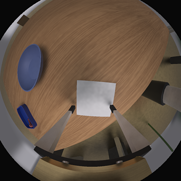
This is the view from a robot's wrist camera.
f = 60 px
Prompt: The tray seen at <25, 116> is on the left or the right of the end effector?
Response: left

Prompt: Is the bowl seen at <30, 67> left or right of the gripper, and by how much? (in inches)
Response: 7.5 to the left

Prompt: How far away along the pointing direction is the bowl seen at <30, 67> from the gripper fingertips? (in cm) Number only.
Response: 1.1

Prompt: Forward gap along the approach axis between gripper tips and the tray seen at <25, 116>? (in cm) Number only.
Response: 1.0

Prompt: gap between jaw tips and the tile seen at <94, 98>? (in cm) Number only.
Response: 2.0

